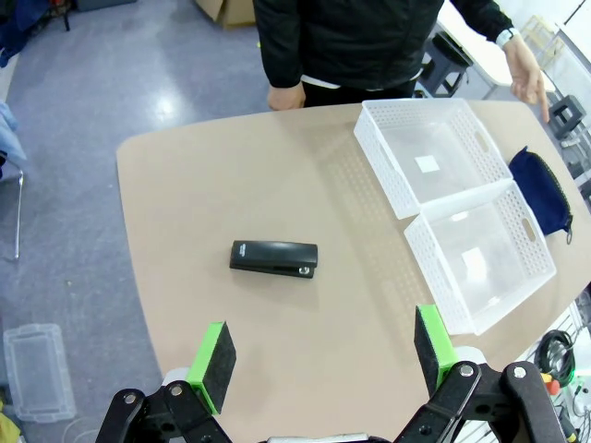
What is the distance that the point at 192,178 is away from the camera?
1.633 ft

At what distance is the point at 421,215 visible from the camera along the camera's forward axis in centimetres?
48.8

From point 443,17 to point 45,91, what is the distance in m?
2.121

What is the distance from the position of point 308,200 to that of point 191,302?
238 millimetres

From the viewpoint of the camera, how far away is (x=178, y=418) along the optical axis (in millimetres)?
80

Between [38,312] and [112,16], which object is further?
[112,16]

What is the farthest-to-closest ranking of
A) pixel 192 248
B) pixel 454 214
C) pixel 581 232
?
pixel 581 232
pixel 454 214
pixel 192 248

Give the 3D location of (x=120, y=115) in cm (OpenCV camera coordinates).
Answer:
(-93.4, -58.9, 154.7)

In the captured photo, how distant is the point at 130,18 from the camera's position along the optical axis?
6.214 feet

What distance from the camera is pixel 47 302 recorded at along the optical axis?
1.104m

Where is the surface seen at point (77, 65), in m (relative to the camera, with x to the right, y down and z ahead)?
(-1.387, -1.023, 1.623)

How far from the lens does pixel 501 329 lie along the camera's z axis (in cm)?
52.6

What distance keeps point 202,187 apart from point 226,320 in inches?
7.98

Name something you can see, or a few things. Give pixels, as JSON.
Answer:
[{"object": "clear storage box", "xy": [36, 368]}]

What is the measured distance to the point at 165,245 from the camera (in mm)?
447

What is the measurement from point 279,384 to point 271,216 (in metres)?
0.243

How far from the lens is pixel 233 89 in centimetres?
178.0

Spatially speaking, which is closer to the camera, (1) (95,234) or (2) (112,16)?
(1) (95,234)
